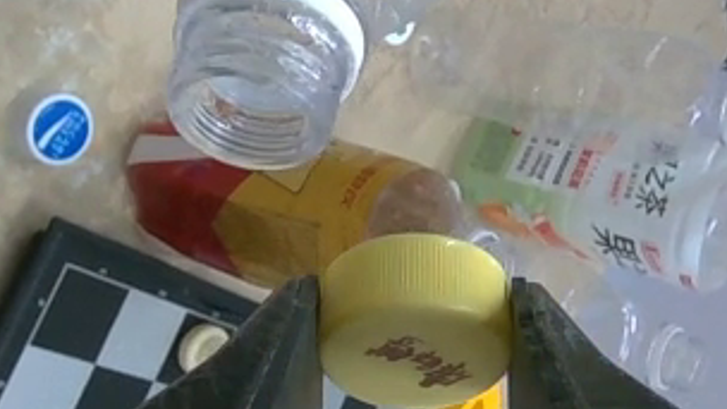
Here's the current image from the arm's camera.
Q: Next, the distance between the chessboard at (96, 319) and the blue cap at (58, 139).
A: Just about 8 centimetres.
Q: Is the yellow cap at (414, 304) or the blue cap at (58, 139) the nearer one?
A: It's the yellow cap.
Q: Judging by the image, how wide do you think the yellow cap at (414, 304) is?
A: It's about 3 centimetres across.
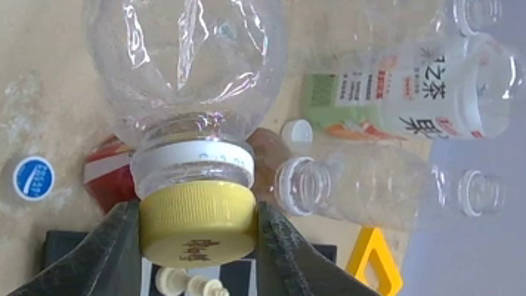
Q: Next, the distance between the bottle at (185, 28) and the white cap at (297, 128).
A: Just about 41 centimetres.
Q: Is the blue cap at (34, 176) or the yellow cap at (198, 224) the nearer one?
A: It's the yellow cap.
